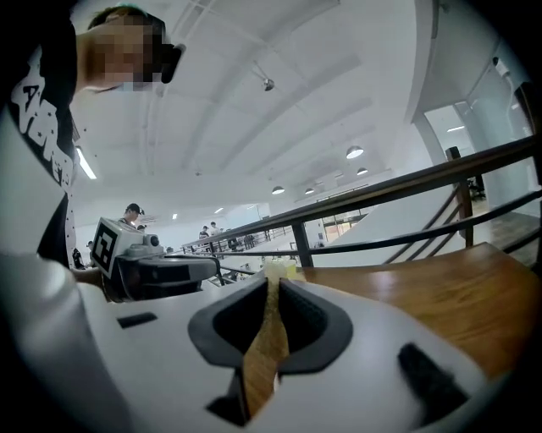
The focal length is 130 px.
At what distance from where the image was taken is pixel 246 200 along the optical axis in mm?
5408

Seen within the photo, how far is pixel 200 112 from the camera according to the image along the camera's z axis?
6.996 ft

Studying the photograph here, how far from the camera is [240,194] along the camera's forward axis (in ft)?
17.27

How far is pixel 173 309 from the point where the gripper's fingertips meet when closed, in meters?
0.07

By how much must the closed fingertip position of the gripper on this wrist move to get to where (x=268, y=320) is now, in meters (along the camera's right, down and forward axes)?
(0.002, 0.041, -0.011)

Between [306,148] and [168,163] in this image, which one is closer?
[168,163]

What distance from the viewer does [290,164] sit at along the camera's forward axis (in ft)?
17.62

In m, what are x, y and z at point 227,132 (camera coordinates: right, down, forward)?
(-1.281, -2.307, 3.009)

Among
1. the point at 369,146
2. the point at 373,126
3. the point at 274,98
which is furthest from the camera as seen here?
the point at 369,146

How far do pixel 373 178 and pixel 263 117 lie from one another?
5.39m

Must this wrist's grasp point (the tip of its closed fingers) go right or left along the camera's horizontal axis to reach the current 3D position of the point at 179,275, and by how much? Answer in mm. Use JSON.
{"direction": "left", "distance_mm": 101}

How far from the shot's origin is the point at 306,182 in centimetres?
638.4

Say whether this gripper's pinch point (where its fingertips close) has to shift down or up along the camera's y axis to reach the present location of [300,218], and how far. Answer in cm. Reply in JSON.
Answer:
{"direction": "up", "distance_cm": 4.1}

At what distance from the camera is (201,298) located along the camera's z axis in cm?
6.2

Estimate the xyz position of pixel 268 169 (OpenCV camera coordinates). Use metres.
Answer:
(-0.236, -2.104, 5.521)

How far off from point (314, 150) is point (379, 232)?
4.25m

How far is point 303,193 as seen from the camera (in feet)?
20.94

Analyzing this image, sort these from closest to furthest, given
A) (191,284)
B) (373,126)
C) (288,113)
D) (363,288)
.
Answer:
(191,284) < (363,288) < (288,113) < (373,126)

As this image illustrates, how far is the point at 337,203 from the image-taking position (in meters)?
0.51

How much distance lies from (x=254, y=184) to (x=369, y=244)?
18.108 ft

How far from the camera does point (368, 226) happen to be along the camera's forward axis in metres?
1.57

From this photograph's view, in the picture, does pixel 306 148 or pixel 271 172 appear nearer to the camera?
pixel 306 148

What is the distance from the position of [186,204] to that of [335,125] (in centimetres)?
579.8

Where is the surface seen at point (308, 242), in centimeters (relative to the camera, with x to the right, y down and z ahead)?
(19.2, 14.5, 68.6)

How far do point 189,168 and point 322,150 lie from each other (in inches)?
200.38

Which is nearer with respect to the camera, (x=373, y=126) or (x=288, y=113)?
(x=288, y=113)

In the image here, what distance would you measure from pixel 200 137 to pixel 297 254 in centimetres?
381.8
